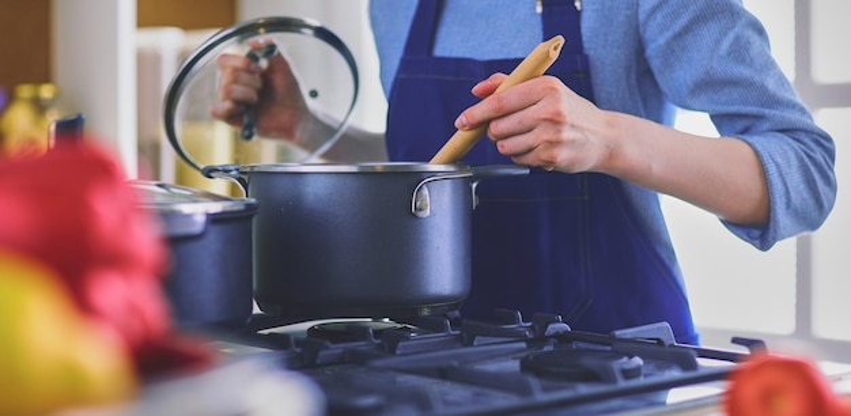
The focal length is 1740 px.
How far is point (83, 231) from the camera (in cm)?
99.9
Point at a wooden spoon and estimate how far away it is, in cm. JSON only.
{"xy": [513, 79], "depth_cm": 168.8}
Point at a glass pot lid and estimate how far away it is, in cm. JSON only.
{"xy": [307, 67], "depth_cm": 197.5}
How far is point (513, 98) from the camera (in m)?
1.655
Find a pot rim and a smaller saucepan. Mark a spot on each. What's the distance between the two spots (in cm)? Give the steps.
Pot rim: pixel (356, 167), depth ≈ 152.7 cm
Smaller saucepan: pixel (204, 253), depth ≈ 135.7 cm
Gap in the image plane ≈ 13.2 cm
Depth gap = 152.7 − 135.7 = 17.0 cm
Total distance = √(gap in the image plane² + depth gap²) = √(13.2² + 17.0²) = 21.5 cm
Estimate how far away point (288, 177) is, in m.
1.560
